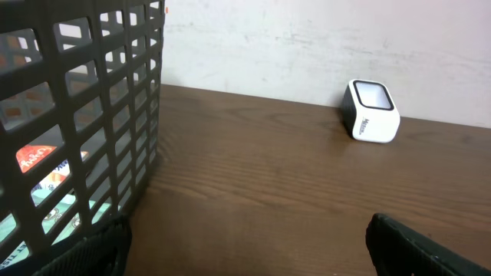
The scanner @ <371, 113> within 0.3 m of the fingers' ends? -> nope
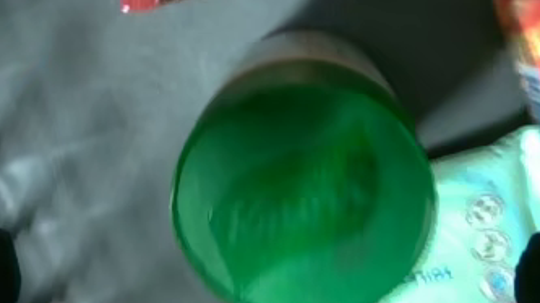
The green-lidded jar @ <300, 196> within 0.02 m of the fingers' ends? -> nope
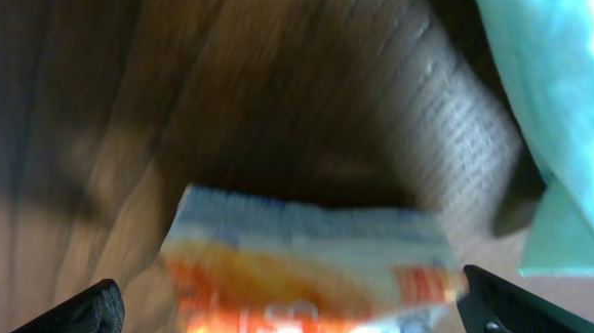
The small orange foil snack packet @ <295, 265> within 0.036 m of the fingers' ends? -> yep
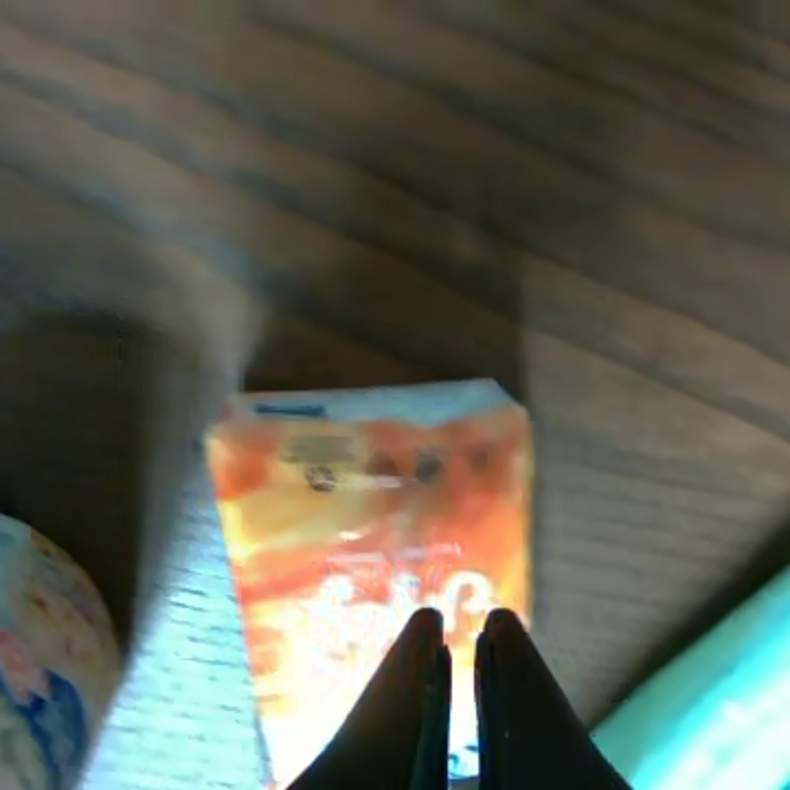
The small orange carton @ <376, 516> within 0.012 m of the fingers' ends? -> nope
